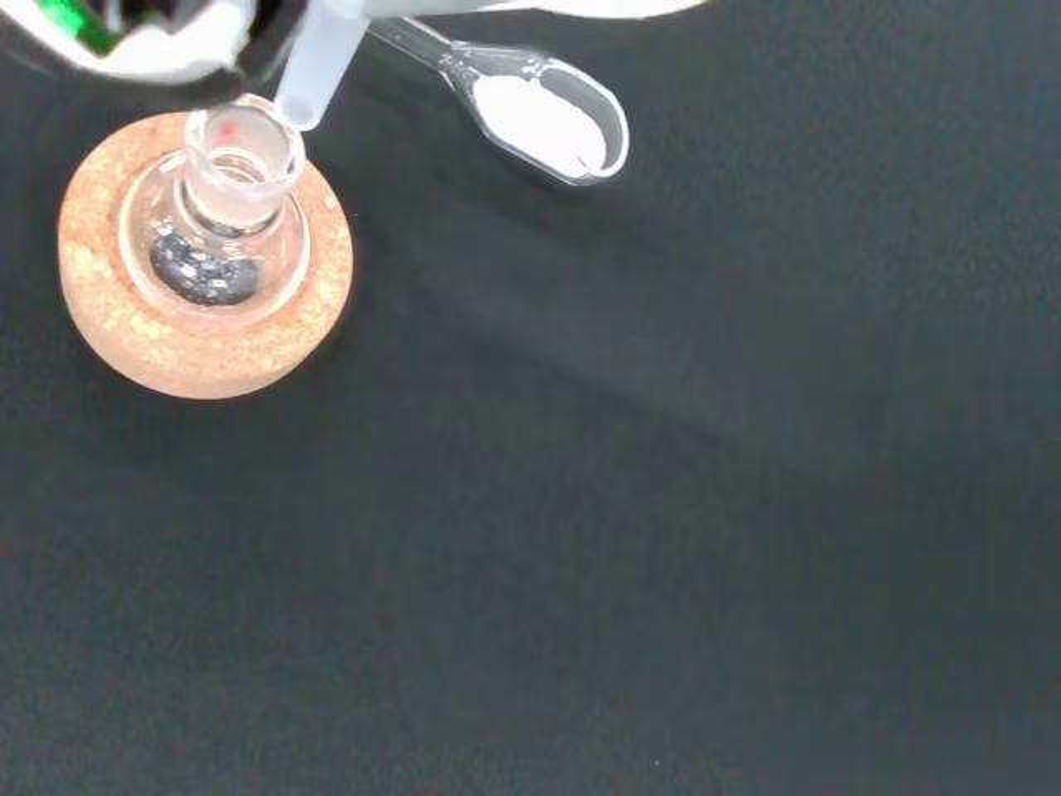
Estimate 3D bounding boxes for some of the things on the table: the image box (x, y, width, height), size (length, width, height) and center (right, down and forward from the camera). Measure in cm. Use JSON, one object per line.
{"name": "clear plastic spoon", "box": [368, 18, 262, 168], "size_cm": [9.7, 3.4, 1.6], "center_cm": [-0.9, -10.7, 35.9]}

